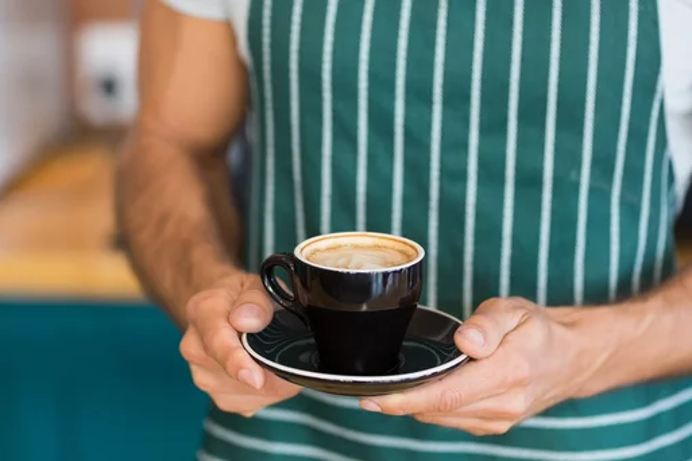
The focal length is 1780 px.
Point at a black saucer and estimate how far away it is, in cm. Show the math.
Pixel: (308, 371)
Edges: (251, 355), (464, 355)
Size in the image = 464 - 251 = 213 px
Real size ≈ 14.2 cm
Depth = focal length * real size / size in the image = 1780 * 14.2 / 213 = 118.7 cm
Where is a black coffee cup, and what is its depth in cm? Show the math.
Pixel: (352, 297)
Edges: (275, 254), (404, 336)
Size in the image = sqrt((404 - 275)^2 + (336 - 254)^2) = 153 px
Real size ≈ 10.1 cm
Depth = focal length * real size / size in the image = 1780 * 10.1 / 153 = 117.5 cm
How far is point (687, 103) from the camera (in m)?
1.324
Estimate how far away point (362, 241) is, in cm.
121.3
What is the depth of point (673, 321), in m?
1.301
